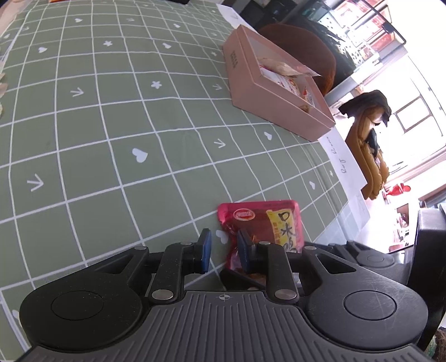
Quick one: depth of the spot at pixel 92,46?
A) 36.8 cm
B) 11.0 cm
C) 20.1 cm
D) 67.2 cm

C

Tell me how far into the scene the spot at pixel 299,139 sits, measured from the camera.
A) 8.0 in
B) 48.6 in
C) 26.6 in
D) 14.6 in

D

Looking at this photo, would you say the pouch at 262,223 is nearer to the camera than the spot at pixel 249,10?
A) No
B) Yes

B

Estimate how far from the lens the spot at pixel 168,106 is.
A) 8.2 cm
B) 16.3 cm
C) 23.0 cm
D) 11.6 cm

C

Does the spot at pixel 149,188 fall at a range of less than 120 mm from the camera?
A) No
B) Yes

A

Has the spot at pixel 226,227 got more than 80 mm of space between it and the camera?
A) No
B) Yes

B

